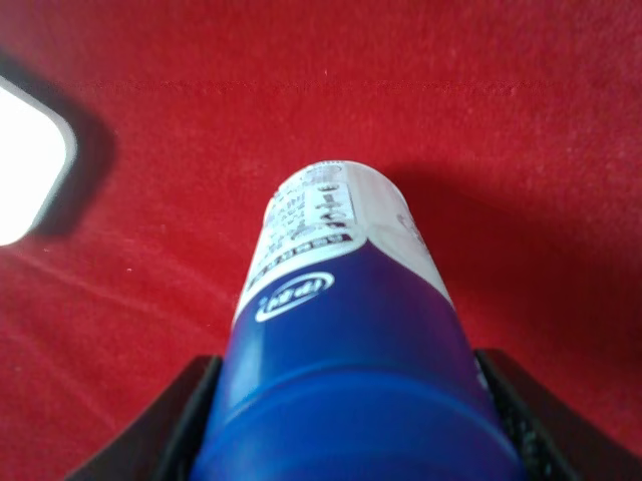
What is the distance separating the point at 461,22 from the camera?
0.241 metres

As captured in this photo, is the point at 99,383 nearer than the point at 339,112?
No

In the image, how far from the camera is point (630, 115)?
246 millimetres

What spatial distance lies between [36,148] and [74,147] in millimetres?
16

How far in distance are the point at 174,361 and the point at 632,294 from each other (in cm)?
20.7

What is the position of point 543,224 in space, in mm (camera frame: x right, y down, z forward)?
(95, -8, 259)

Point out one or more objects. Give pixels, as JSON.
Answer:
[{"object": "bottle", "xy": [341, 332]}]

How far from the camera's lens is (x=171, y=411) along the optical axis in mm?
90

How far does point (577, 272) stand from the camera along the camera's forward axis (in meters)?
0.263

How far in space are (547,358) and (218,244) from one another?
0.511 feet

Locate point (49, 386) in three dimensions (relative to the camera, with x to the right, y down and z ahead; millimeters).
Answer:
(-127, 67, 289)

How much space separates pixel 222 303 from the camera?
0.902ft

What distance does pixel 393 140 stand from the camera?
0.833ft

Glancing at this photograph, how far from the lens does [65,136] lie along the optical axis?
24.0 cm

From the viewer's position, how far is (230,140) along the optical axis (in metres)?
0.258

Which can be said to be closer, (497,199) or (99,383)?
(497,199)

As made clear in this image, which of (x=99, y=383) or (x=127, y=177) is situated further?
(x=99, y=383)

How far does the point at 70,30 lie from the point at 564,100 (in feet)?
0.666
